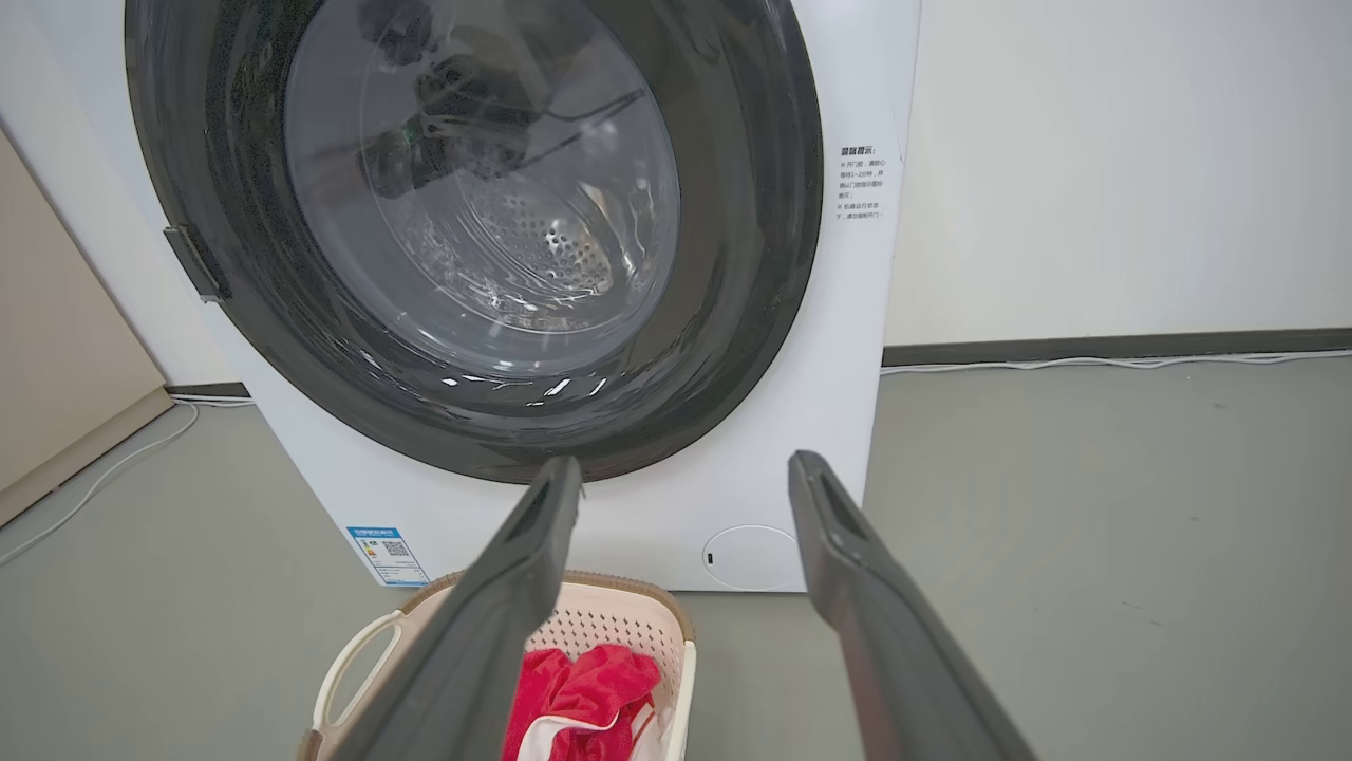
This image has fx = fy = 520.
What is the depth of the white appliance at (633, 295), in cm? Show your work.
Actual span: about 52.4 cm
Edges: (202, 295), (886, 295)
Apparent span = 886 - 202 = 684 px
Distance = focal length * actual span / apparent span = 520 * 52.4 / 684 = 39.8 cm
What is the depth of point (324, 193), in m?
0.39
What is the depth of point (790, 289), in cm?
35.5
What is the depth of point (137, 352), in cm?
117.9
